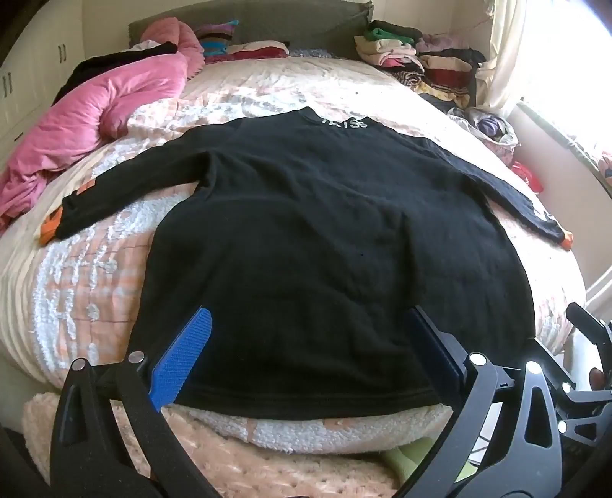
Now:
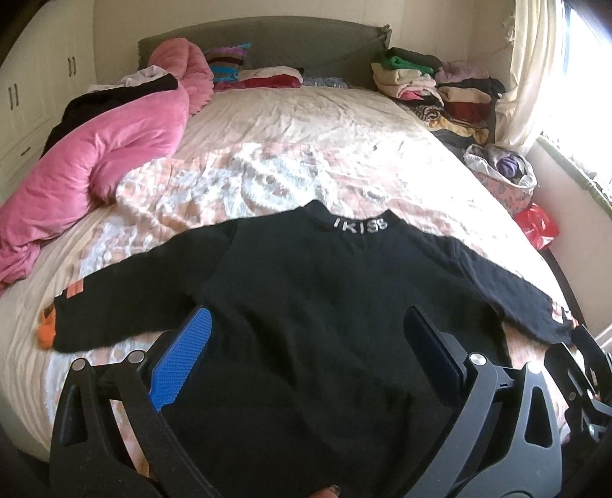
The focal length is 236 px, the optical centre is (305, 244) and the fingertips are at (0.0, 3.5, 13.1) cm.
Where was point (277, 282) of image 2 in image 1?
[276, 148]
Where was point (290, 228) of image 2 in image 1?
[285, 123]
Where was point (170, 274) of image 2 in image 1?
[183, 149]
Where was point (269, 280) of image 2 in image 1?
[269, 147]
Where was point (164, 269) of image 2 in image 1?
[177, 150]
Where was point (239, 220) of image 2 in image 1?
[243, 118]
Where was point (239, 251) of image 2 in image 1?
[244, 133]
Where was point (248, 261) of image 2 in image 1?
[252, 137]
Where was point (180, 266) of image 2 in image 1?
[192, 145]
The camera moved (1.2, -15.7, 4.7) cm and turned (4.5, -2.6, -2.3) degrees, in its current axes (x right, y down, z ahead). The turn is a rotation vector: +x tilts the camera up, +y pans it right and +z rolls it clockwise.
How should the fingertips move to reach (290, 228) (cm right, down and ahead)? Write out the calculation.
In image 1: (285, 123)
Lens distortion: too large to triangulate
Depth by eye ≈ 33.4 cm
Right of the camera = (x - centre x) * depth / focal length = (290 - 305) * 33.4 / 236 = -2.1 cm
Down from the camera = (y - centre y) * depth / focal length = (228 - 244) * 33.4 / 236 = -2.3 cm
Offset = (right, down, depth) - fingertips = (-2.1, -2.3, 33.4) - (0.0, 3.5, 13.1) = (-2.1, -5.8, 20.3) cm
Between the fingers? no
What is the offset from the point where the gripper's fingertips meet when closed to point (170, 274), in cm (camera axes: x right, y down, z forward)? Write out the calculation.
In image 1: (183, 149)
Lens distortion: too large to triangulate
Depth by eye ≈ 25.9 cm
Right of the camera ≈ -17.0 cm
Down from the camera ≈ 3.7 cm
Offset = (right, down, depth) - fingertips = (-17.0, 3.7, 25.9) - (0.0, 3.5, 13.1) = (-17.0, 0.2, 12.8) cm
Between the fingers? no
